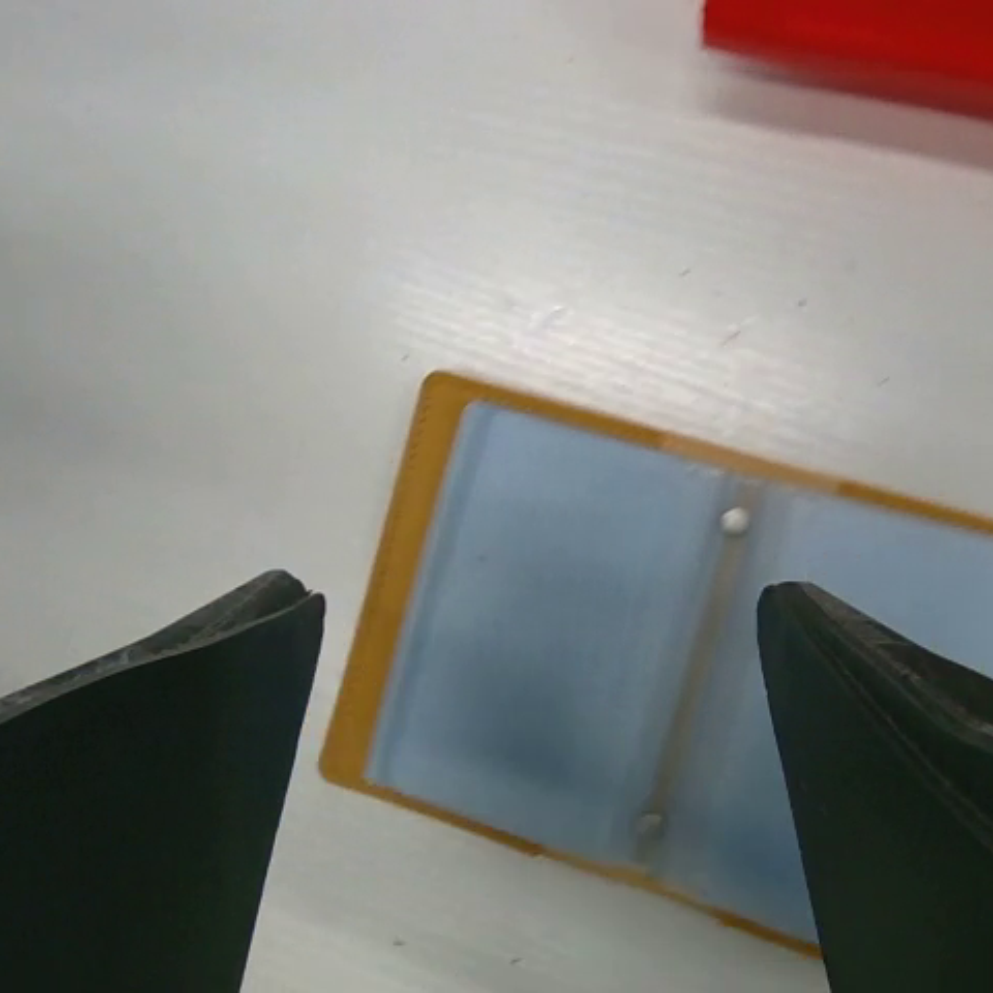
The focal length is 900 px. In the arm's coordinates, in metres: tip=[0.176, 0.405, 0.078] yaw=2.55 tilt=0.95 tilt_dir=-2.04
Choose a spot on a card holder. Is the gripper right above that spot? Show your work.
Card holder: at (718, 663)
Going straight down, the gripper lands at: (584, 588)
Offset right in the image ~ 0.030 m
Offset up in the image ~ -0.016 m
Image right, in the arm's axes = (cos(yaw), sin(yaw)) = (cos(2.55), sin(2.55)) = (-0.830, 0.558)
Image up, in the arm's axes = (-sin(yaw), cos(yaw)) = (-0.558, -0.830)
Move = offset right * image right + offset up * image up = 0.030 * (-0.830, 0.558) + (-0.016) * (-0.558, -0.830) = (-0.016, 0.030) m
New position = tip + move = (0.176, 0.405) + (-0.016, 0.030) = (0.160, 0.435) m
Distance to move = sqrt((-0.016)**2 + 0.030**2) = 0.034 m
Lined up (within 0.02 m)? 0.034 >= 0.02, so no
